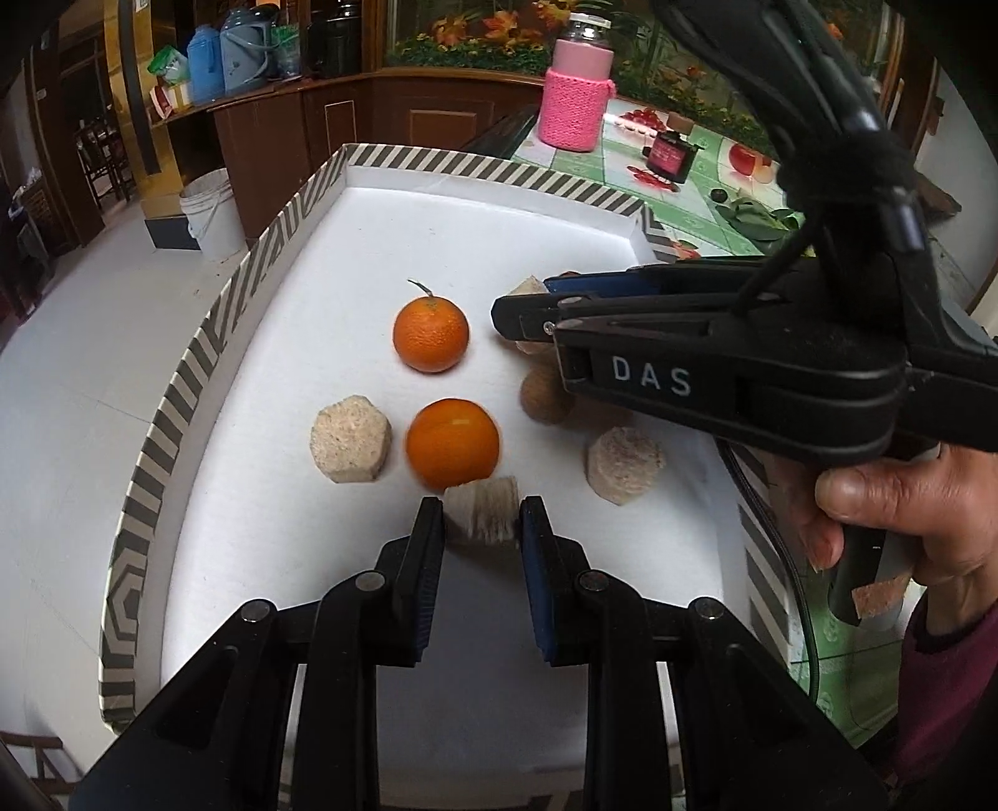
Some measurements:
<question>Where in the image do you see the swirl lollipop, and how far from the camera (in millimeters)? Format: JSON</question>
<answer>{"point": null, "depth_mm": null}</answer>
<question>What depth would a depth sensor at the camera report for the orange at <453, 443>? (in millimeters) Format: JSON</question>
<answer>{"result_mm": 120}</answer>
